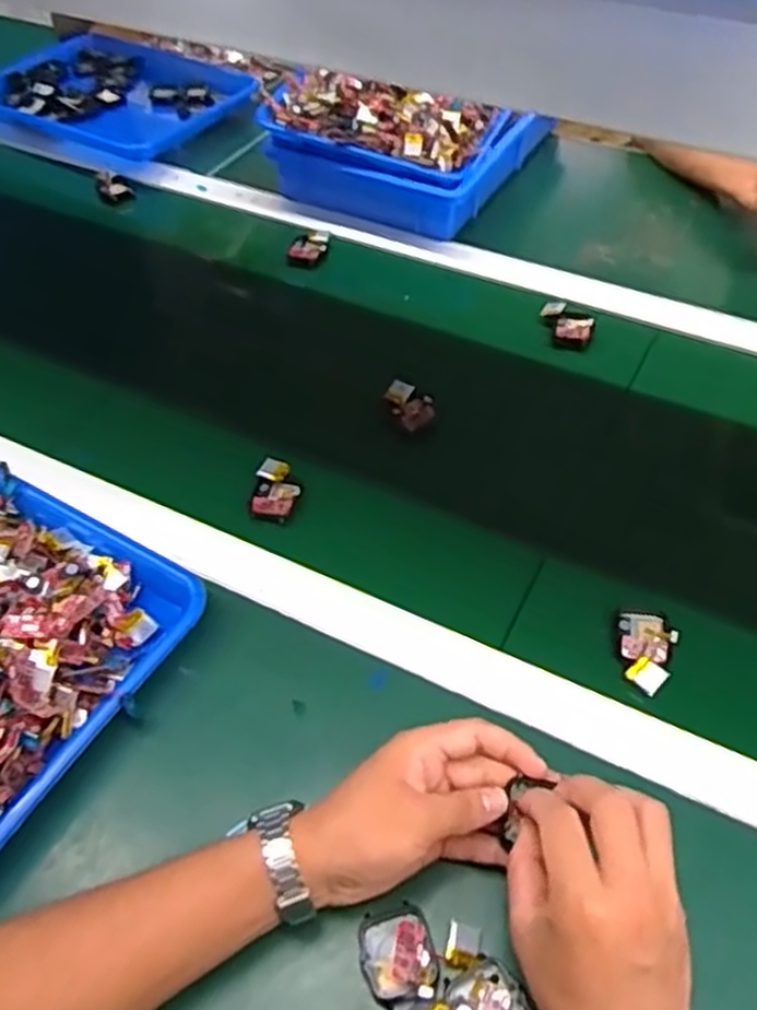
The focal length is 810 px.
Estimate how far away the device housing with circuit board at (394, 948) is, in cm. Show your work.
Edge pixels: (382, 911), (412, 1000)
Actual span ≈ 5.1 cm
Apparent span = √((412 − 382)² + (1000 − 911)²) = 94 px
Depth = focal length × actual span / apparent span = 810 × 5.1 / 94 = 43.9 cm
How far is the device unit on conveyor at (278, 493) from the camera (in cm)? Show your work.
Edge pixels: (283, 460), (268, 520)
Actual span ≈ 5.0 cm
Apparent span = √((283 − 268)² + (520 − 460)²) = 62 px
Depth = focal length × actual span / apparent span = 810 × 5.0 / 62 = 65.3 cm
